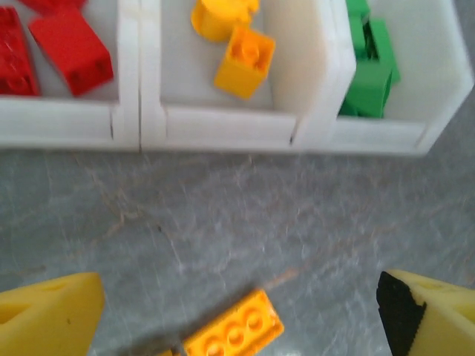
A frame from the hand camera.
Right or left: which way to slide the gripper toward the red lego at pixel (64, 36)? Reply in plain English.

The answer is left.

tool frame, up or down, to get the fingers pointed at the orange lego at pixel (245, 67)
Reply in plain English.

You'd move up.

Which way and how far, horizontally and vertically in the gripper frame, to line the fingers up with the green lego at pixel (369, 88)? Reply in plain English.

Move 4.0 inches right and 1.5 inches up.

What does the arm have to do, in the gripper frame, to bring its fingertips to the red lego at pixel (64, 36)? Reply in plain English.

Move the gripper 4.3 inches left, 2.9 inches up and 5.2 inches forward.

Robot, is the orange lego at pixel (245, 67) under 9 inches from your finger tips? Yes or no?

yes

